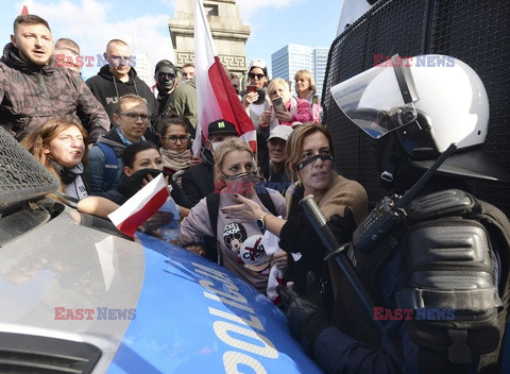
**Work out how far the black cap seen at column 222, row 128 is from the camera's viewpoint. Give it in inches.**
110.8 in

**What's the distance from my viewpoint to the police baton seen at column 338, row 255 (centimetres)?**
144.5 cm

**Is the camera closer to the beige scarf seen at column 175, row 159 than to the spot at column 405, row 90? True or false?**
False

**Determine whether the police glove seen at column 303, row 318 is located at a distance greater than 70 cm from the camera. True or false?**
True

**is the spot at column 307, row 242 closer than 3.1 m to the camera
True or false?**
True

